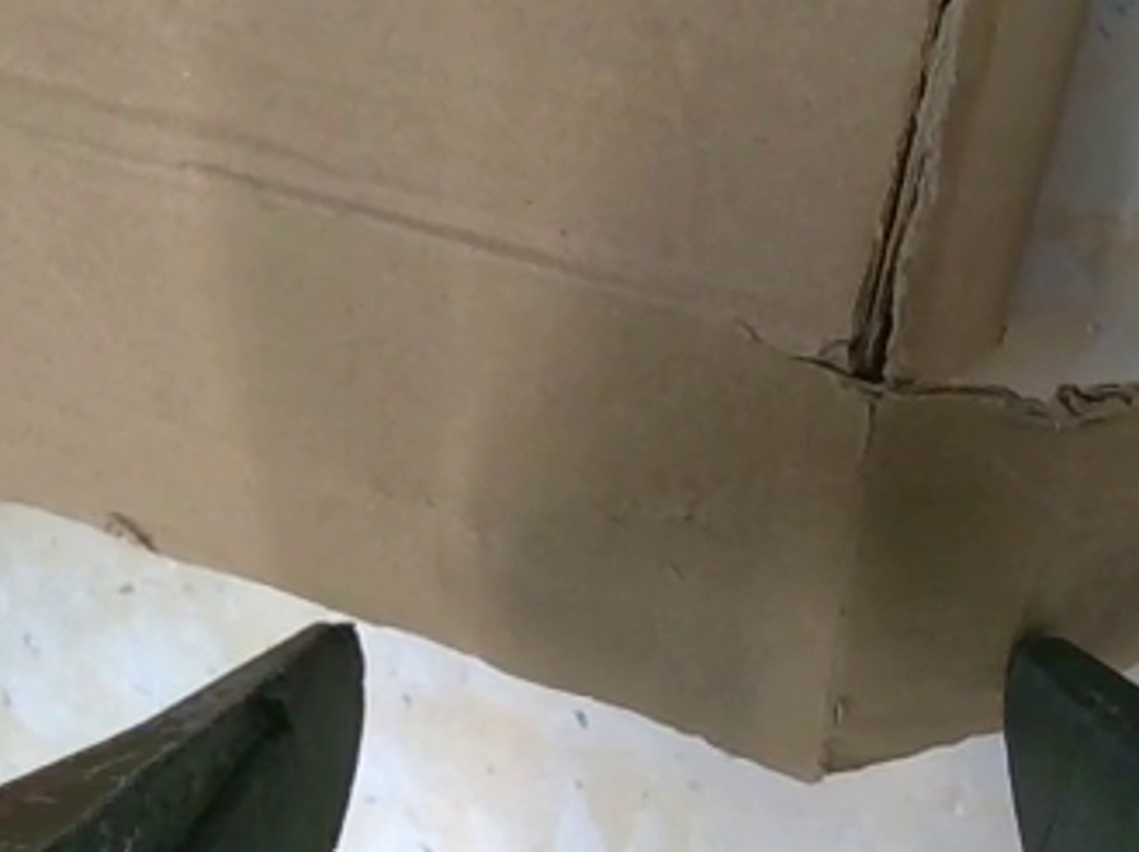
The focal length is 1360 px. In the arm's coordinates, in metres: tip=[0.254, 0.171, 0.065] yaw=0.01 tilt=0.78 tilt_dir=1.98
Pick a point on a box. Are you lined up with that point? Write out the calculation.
Box: pixel (406, 133)
Going straight down, the gripper lands at: (670, 682)
Offset right in the picture: about -0.024 m
Offset up in the picture: about 0.058 m
Picture right, in the arm's axes = (cos(yaw), sin(yaw)) = (cos(0.01), sin(0.01)) = (1.000, 0.010)
Picture up, in the arm's axes = (-sin(yaw), cos(yaw)) = (-0.010, 1.000)
Move = offset right * picture right + offset up * picture up = -0.024 * (1.000, 0.010) + 0.058 * (-0.010, 1.000) = (-0.025, 0.058) m
New position = tip + move = (0.254, 0.171) + (-0.025, 0.058) = (0.229, 0.229) m
Distance to move = sqrt((-0.025)^2 + 0.058^2) = 0.063 m
Lined up (within 0.02 m)? 0.063 >= 0.02, so no
